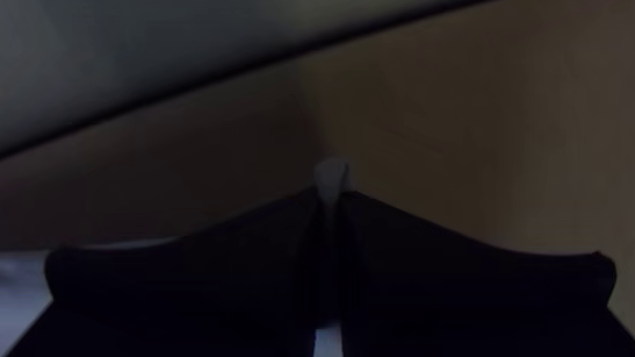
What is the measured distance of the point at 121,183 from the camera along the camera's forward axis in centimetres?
22.5

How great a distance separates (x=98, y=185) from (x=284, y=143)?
0.410 ft

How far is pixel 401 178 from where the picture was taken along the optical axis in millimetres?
203

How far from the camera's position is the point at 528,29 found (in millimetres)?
202

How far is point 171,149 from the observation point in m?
0.22

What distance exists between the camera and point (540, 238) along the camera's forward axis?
18.8 centimetres

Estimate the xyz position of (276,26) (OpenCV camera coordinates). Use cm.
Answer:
(-2.3, -8.4, 20.9)

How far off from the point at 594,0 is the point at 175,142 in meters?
0.28

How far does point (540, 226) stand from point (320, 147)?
0.414ft

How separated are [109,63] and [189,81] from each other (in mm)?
54

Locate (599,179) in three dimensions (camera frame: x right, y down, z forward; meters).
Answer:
(0.157, 0.009, 0.185)

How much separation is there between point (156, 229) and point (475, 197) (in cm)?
17.6

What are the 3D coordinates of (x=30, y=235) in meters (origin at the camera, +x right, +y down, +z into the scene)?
(-0.201, 0.053, 0.230)

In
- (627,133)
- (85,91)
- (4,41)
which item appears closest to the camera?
(4,41)

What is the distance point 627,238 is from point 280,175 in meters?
0.20

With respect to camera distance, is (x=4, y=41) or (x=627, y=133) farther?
(x=627, y=133)

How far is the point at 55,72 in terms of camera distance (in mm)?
195

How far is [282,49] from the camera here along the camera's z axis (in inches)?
9.13

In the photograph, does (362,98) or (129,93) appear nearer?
(362,98)

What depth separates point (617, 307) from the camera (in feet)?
0.57

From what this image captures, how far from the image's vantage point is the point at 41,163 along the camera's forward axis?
0.24 metres

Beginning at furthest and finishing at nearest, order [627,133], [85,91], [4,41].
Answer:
[85,91] > [627,133] > [4,41]
